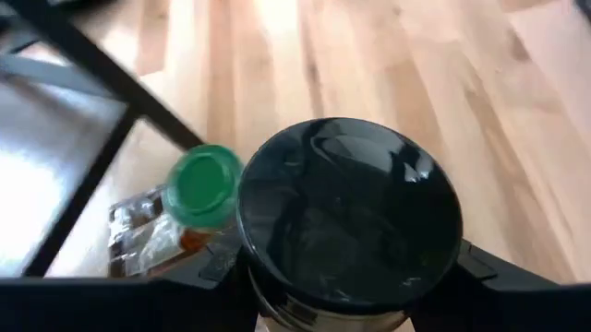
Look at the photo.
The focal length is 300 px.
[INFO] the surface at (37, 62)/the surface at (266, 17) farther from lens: surface at (266, 17)
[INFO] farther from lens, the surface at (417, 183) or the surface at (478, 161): surface at (478, 161)
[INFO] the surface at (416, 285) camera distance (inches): 2.4
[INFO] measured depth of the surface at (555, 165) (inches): 8.5
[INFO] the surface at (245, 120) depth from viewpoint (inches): 11.8
